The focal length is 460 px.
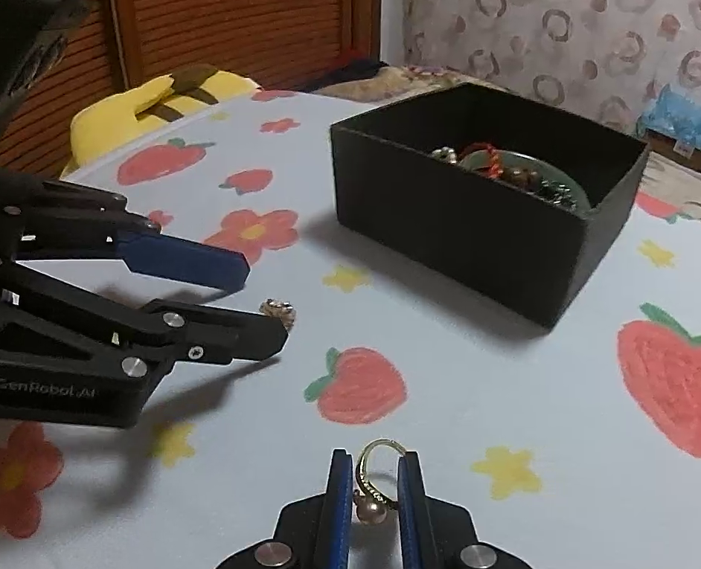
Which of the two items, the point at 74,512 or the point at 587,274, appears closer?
the point at 74,512

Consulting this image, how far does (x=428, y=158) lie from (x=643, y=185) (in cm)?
101.7

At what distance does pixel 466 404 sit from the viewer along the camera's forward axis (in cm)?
15.4

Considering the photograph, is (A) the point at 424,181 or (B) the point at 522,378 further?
(A) the point at 424,181

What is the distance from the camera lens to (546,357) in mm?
170

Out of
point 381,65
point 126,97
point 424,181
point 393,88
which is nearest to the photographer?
point 424,181

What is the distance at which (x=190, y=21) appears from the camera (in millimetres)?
838

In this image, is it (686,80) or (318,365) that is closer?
(318,365)

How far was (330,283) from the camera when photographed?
8.22 inches

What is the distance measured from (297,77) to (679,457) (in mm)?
1254

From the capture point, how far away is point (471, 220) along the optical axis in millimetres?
182

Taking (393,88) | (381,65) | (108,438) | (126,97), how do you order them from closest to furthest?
(108,438) < (126,97) < (393,88) < (381,65)

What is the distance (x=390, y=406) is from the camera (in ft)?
0.512

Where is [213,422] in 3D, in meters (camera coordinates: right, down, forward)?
(-0.049, 0.048, 0.154)

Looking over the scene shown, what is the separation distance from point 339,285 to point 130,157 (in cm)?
27.0

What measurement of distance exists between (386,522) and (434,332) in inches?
3.22

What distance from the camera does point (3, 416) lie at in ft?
0.277

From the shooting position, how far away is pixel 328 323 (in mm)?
189

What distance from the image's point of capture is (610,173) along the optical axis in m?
0.232

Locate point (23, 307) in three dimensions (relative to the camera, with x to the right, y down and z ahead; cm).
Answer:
(-9.2, 0.3, 10.6)

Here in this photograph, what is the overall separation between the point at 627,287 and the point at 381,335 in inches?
5.11

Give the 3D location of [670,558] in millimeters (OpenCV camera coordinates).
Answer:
(103, 84, 100)

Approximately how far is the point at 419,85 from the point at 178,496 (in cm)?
133.2
